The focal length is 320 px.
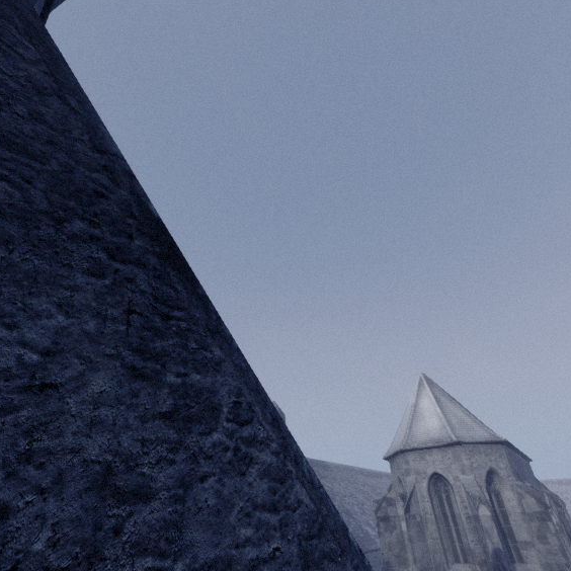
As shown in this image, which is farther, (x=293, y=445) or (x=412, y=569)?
(x=412, y=569)

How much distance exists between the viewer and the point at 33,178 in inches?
82.2

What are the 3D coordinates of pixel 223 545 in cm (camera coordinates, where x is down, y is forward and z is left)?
(165, 209, 40)

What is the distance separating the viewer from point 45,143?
225 cm

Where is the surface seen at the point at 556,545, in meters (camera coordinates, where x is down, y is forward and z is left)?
(11.13, 14.31, -11.60)

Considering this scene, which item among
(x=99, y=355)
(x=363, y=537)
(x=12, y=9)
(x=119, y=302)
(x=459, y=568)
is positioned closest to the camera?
(x=99, y=355)

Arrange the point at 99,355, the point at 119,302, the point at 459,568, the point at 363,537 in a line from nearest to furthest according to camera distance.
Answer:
the point at 99,355 → the point at 119,302 → the point at 459,568 → the point at 363,537

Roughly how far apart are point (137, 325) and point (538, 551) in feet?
68.1

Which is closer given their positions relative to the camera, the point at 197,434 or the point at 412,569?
the point at 197,434

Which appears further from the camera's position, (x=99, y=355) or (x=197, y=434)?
(x=197, y=434)

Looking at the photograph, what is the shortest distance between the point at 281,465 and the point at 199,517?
0.85 meters

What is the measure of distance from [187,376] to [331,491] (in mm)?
29579

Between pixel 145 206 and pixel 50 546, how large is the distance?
2.28 meters

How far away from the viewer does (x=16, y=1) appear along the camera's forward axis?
257 centimetres

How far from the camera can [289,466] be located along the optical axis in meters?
2.79

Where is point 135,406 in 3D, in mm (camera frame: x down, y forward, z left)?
(747, 2010, 935)

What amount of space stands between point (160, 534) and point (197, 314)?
1437 mm

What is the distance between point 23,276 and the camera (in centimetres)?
182

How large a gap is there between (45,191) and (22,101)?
29.3 inches

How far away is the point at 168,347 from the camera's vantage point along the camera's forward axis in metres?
2.35

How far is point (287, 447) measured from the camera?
286cm

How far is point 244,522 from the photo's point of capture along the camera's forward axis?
7.43ft

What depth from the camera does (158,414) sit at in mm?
2103
